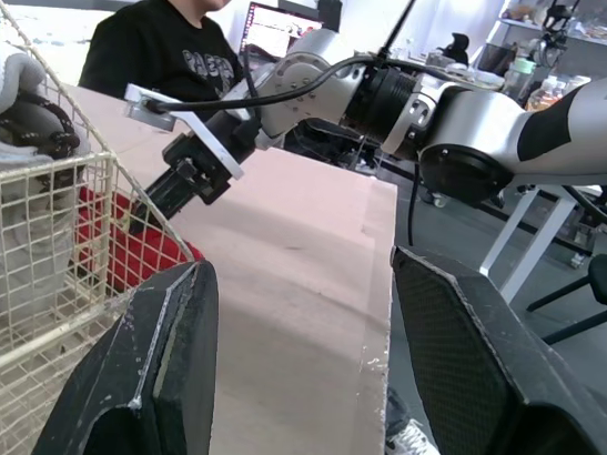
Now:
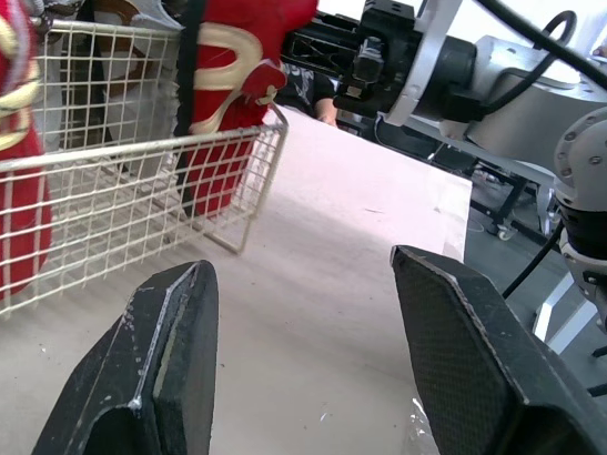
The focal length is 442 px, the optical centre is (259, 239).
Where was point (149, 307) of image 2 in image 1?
on the gripper
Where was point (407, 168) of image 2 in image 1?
[329, 188]
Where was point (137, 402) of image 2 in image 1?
on the gripper
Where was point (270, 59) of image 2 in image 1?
moved
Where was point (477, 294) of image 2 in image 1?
on the gripper
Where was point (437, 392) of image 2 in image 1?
on the gripper
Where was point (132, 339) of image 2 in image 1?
on the gripper
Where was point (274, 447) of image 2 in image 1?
out of view
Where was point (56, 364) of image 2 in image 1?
out of view
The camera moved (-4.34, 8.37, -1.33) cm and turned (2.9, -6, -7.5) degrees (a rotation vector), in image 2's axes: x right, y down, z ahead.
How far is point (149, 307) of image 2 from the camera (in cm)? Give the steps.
Same point in image 1: it moves with the camera, so can't triangulate
Estimated depth ~ 6.9 cm
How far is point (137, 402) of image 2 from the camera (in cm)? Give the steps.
Same point in image 1: it moves with the camera, so can't triangulate
Estimated depth ~ 5.6 cm
